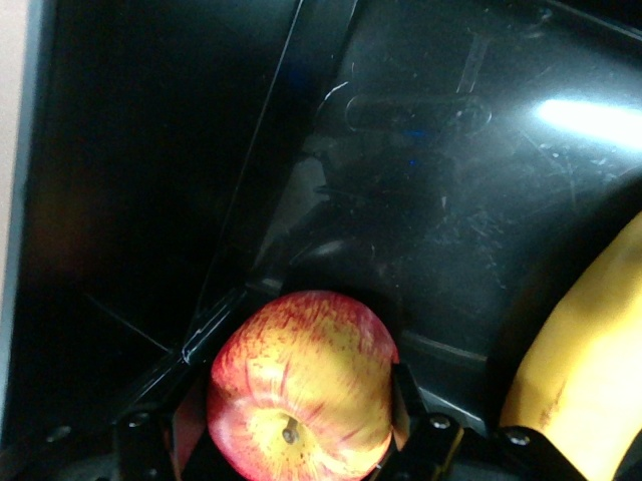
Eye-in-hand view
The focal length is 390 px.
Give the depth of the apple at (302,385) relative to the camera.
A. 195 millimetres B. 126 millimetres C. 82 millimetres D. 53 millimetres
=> B. 126 millimetres
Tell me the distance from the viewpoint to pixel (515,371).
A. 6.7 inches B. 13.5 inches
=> A. 6.7 inches
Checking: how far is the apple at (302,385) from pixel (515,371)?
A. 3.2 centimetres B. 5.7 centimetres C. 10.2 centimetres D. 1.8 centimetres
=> C. 10.2 centimetres
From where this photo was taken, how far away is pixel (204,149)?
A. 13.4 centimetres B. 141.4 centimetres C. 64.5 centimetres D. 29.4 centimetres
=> A. 13.4 centimetres
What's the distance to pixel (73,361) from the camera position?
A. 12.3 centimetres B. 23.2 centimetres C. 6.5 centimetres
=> A. 12.3 centimetres
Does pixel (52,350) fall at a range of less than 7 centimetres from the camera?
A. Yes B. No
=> B. No
